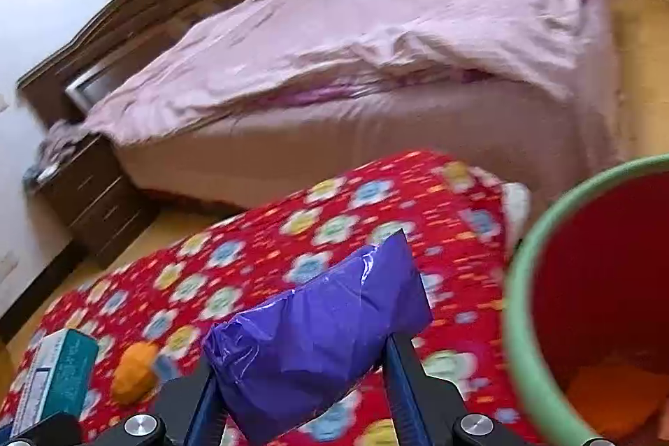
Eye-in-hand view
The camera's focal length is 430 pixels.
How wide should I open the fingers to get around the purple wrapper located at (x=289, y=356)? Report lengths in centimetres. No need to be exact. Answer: 3cm.
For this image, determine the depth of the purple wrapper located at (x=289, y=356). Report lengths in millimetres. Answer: 99mm.
